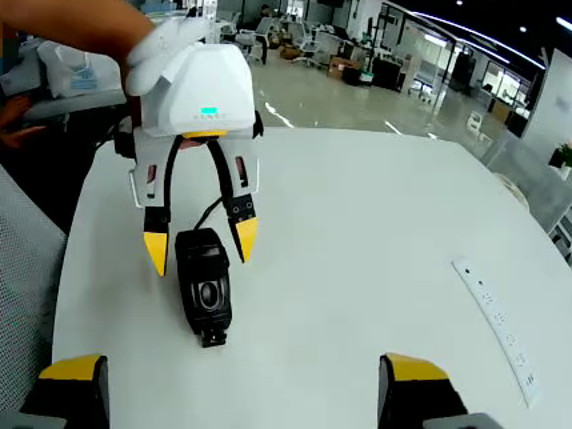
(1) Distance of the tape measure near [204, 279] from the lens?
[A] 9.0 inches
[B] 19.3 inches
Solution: A
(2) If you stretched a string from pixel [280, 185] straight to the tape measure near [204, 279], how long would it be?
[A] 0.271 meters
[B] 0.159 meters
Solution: A
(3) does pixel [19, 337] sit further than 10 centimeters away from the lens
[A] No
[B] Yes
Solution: B
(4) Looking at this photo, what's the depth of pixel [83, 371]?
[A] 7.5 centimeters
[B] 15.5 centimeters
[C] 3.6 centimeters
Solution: A
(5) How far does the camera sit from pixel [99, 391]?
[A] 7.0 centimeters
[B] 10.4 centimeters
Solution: A
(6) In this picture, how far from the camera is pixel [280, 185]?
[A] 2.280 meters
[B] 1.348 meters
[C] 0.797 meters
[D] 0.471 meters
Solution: D
